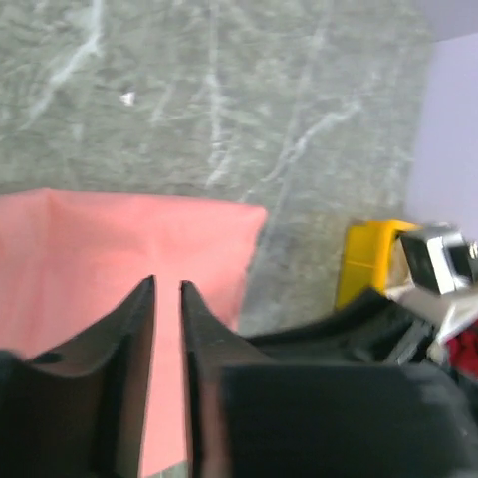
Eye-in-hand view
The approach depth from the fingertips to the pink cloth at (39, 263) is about 5.4 cm.
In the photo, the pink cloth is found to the left of the gripper.
